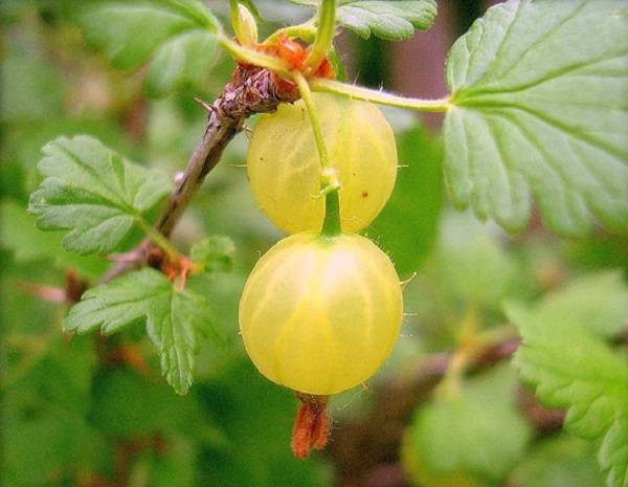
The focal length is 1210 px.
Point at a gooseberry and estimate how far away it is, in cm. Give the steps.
Location: (321, 312)
Opposite edges: (259, 369), (384, 253)
Size in pixels = sqrt((384 - 259)^2 + (369 - 253)^2) = 171 px
Physical size ≈ 1.7 cm
Distance from the camera = focal length * physical size / size in pixels = 1210 * 1.7 / 171 = 12.0 cm
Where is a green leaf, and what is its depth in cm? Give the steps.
Location: (157, 315)
Opposite edges: (86, 292), (215, 335)
Size in pixels = sqrt((215 - 86)^2 + (335 - 292)^2) = 136 px
Physical size ≈ 1.5 cm
Distance from the camera = focal length * physical size / size in pixels = 1210 * 1.5 / 136 = 13.3 cm
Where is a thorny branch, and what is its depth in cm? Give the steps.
Location: (211, 149)
Opposite edges: (107, 281), (270, 71)
Size in pixels = sqrt((270 - 107)^2 + (281 - 71)^2) = 266 px
Physical size ≈ 2.9 cm
Distance from the camera = focal length * physical size / size in pixels = 1210 * 2.9 / 266 = 13.2 cm
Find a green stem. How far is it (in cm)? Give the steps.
Location: (326, 163)
Opposite edges: (300, 73), (338, 233)
Size in pixels = sqrt((338 - 300)^2 + (233 - 73)^2) = 164 px
Physical size ≈ 1.6 cm
Distance from the camera = focal length * physical size / size in pixels = 1210 * 1.6 / 164 = 11.8 cm
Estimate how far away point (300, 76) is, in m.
0.123
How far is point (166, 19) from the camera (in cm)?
12.3
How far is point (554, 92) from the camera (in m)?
0.125
